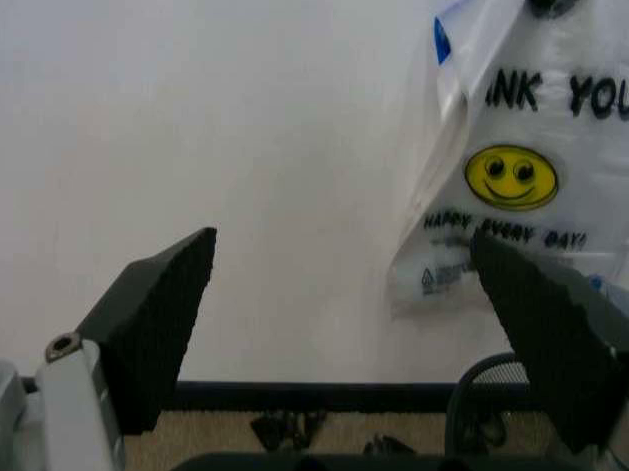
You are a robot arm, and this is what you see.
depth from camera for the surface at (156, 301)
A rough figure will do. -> 3in
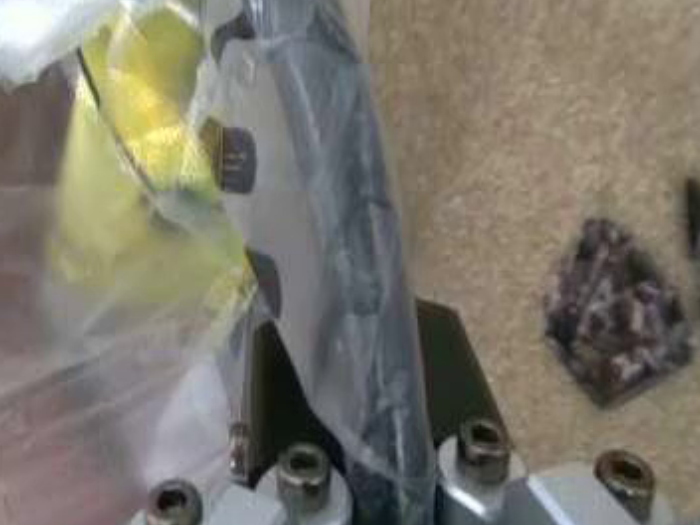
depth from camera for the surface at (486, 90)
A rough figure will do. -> 14in
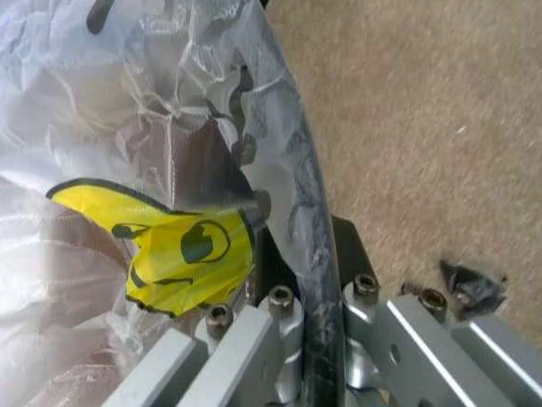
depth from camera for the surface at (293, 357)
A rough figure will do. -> 4in
